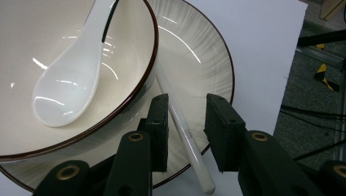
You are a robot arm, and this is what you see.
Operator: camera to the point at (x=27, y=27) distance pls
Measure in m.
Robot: Roughly 0.118 metres.
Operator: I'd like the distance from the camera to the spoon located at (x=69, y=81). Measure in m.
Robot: Roughly 0.119 metres.
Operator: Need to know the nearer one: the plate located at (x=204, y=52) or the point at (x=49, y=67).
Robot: The point at (x=49, y=67).
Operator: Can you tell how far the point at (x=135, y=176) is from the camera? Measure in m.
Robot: Roughly 0.050 metres.
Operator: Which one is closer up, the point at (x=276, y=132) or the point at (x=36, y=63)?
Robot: The point at (x=36, y=63).
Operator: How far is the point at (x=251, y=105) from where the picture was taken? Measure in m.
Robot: Roughly 0.156 metres.
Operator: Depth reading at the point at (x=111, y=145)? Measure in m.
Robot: Roughly 0.117 metres.
